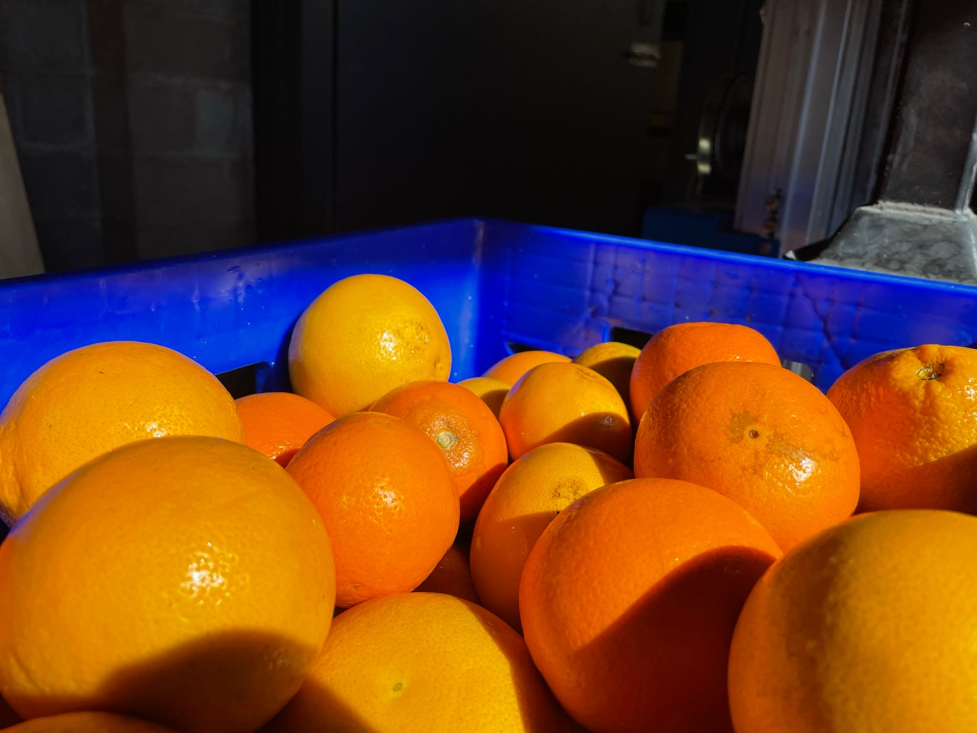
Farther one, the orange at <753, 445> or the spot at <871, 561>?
the orange at <753, 445>
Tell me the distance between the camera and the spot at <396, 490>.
34.4 cm
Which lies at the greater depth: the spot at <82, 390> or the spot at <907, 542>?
the spot at <82, 390>
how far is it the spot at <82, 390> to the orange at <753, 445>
22.9 cm
